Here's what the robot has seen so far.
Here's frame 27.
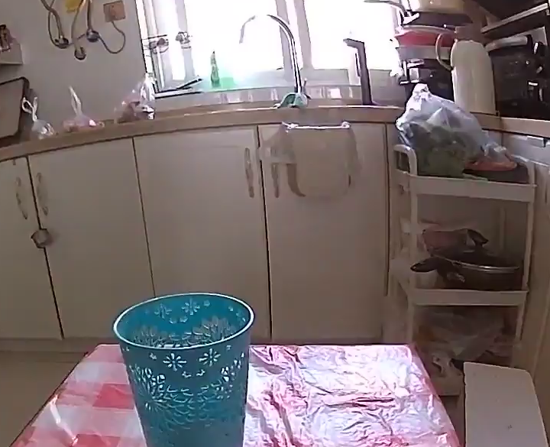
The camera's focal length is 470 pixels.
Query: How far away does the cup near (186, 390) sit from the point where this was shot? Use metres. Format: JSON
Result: {"result_m": 0.38}
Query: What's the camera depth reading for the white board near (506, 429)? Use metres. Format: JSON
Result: {"result_m": 0.72}
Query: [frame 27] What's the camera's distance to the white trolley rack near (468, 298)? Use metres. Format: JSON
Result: {"result_m": 1.16}
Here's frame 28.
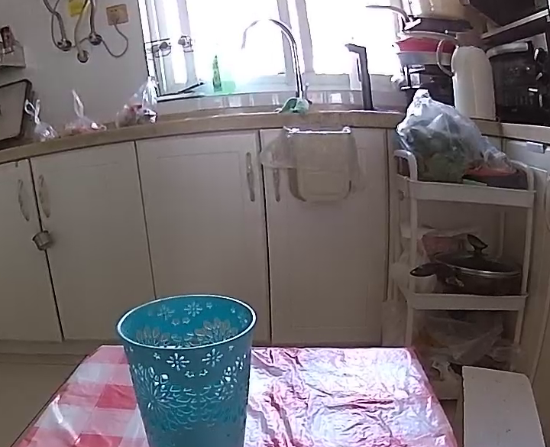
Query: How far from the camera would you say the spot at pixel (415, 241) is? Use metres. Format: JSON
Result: {"result_m": 1.16}
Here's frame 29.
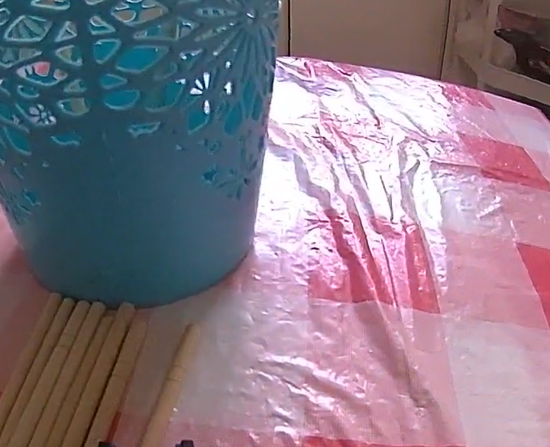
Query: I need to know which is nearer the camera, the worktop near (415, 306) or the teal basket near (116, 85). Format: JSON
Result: {"result": "teal basket"}
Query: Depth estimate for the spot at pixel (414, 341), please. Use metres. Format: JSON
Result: {"result_m": 0.16}
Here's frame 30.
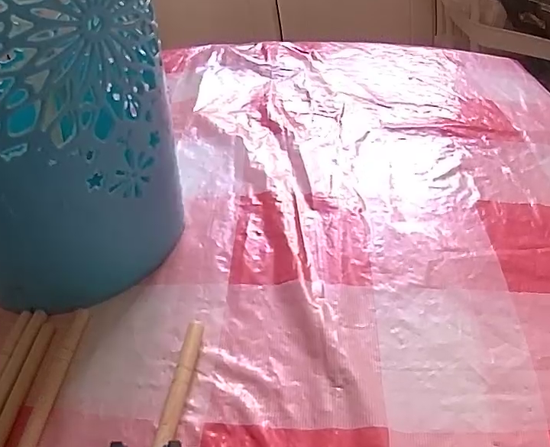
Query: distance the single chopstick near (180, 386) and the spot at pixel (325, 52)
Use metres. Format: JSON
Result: {"result_m": 0.30}
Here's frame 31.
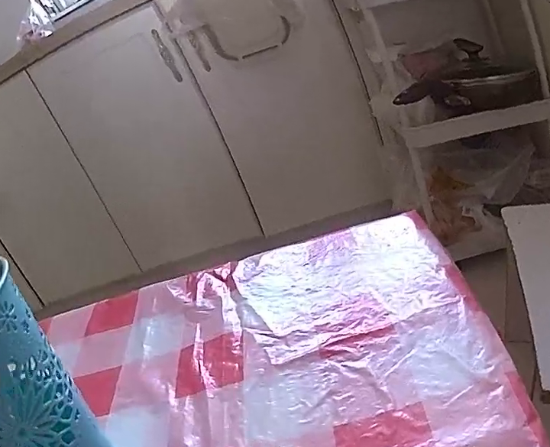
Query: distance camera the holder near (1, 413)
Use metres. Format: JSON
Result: {"result_m": 0.17}
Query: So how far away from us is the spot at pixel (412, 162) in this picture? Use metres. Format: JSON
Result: {"result_m": 0.94}
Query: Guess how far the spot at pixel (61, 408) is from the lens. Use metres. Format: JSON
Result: {"result_m": 0.20}
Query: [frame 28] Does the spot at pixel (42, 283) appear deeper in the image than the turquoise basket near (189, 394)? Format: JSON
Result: {"result": true}
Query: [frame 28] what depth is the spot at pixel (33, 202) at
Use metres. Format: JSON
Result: {"result_m": 1.41}
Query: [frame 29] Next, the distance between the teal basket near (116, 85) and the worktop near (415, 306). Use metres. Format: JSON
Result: {"result_m": 0.13}
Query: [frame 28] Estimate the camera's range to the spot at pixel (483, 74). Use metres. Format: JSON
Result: {"result_m": 1.34}
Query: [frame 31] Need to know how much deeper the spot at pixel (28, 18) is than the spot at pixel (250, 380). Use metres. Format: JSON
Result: {"result_m": 0.96}
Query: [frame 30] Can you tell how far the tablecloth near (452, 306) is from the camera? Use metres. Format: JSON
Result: {"result_m": 0.16}
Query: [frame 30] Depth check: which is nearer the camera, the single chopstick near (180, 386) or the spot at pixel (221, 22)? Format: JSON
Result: {"result": "single chopstick near (180, 386)"}
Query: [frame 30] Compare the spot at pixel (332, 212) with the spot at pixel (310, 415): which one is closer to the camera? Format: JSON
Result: {"result": "spot at pixel (310, 415)"}
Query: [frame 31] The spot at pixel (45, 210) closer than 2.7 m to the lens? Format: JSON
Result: {"result": true}
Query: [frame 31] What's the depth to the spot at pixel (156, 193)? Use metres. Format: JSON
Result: {"result_m": 1.21}
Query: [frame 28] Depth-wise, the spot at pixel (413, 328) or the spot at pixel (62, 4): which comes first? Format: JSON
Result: {"result": "spot at pixel (413, 328)"}
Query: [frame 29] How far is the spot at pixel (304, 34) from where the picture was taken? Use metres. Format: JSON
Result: {"result_m": 1.07}
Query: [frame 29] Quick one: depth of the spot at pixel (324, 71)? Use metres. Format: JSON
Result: {"result_m": 0.37}
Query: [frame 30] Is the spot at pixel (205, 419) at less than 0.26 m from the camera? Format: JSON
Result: {"result": true}
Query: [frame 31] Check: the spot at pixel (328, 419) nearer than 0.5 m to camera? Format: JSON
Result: {"result": true}
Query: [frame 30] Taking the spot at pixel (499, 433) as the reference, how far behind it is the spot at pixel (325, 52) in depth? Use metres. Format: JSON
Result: {"result_m": 0.24}
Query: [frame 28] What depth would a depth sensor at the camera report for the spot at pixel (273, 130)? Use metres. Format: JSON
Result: {"result_m": 1.35}
